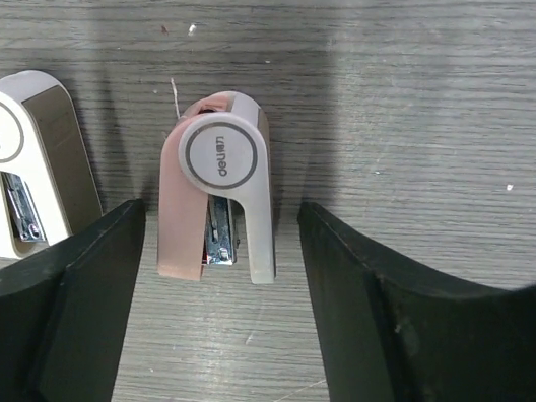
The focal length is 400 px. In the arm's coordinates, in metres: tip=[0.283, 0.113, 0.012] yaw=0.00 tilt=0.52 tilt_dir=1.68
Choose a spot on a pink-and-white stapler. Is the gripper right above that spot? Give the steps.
Pink-and-white stapler: pixel (218, 185)
Going straight down, the gripper lands at: (221, 210)
Error right in the picture ≈ 0.001 m
Error up in the picture ≈ 0.021 m
Picture right, in the arm's axes = (cos(yaw), sin(yaw)) = (cos(0.00), sin(0.00)) = (1.000, 0.000)
Picture up, in the arm's axes = (-sin(yaw), cos(yaw)) = (0.000, 1.000)
Move = error right * picture right + error up * picture up = 0.001 * (1.000, 0.000) + 0.021 * (0.000, 1.000) = (0.001, 0.021) m
New position = tip + move = (0.283, 0.113) + (0.001, 0.021) = (0.284, 0.134) m
Length of the move = sqrt(0.001^2 + 0.021^2) = 0.021 m
Lined up (within 0.02 m)? 0.021 >= 0.02, so no
